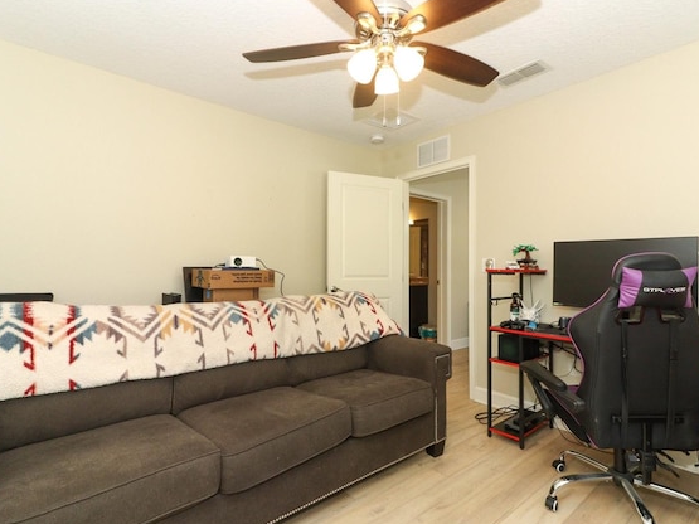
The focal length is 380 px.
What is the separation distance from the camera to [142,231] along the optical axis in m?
2.96

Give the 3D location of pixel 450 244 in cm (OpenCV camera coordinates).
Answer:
(148, -25, 541)

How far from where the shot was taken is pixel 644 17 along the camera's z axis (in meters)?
1.97

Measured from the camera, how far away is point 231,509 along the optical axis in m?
1.55

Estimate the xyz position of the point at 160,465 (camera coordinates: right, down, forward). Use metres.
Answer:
(-0.67, 0.73, 1.38)

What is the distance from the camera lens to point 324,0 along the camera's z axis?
75.9 inches

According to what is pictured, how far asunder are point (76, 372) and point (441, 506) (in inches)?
72.3

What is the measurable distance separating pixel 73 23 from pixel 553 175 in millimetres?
3310

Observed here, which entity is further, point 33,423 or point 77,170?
point 77,170

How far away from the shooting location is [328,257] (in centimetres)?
377

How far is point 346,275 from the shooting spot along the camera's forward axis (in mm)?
3820

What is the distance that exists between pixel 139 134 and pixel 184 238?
0.84 meters

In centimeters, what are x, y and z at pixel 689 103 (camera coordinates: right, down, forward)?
(208, -96, 220)

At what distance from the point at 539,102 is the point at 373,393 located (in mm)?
2592

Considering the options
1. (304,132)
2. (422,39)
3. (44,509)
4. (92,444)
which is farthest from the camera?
(304,132)

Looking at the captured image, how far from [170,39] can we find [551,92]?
271cm

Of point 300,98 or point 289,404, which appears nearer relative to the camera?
point 289,404

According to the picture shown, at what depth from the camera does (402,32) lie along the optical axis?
1.61 m

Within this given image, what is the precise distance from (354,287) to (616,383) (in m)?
2.54

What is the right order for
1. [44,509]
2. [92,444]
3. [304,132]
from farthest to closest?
1. [304,132]
2. [92,444]
3. [44,509]

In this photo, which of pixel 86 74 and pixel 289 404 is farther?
pixel 86 74

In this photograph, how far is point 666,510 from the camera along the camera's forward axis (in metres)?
1.77

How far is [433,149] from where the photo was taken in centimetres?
377
